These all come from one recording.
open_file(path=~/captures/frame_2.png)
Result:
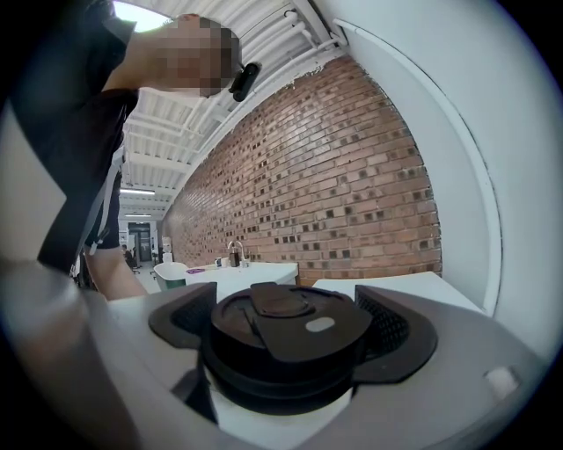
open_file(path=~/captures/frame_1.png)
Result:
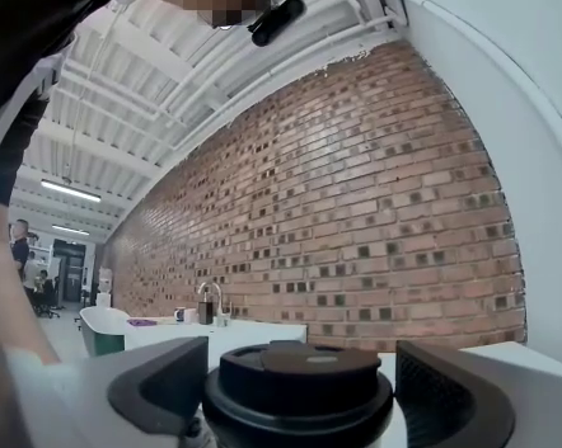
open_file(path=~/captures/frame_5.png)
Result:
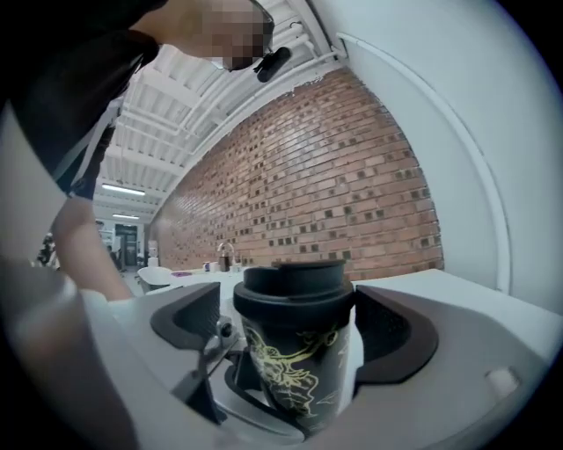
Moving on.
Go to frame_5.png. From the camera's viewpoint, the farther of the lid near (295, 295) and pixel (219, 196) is pixel (219, 196).
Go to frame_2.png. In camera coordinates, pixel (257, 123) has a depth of 117.8 centimetres.
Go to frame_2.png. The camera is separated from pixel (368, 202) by 63.6 centimetres.
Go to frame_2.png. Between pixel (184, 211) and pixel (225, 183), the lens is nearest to pixel (225, 183).
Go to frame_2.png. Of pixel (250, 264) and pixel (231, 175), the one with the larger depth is pixel (231, 175).
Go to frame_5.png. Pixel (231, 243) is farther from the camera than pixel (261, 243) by 19.2 centimetres.
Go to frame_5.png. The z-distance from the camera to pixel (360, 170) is 66.3 centimetres.
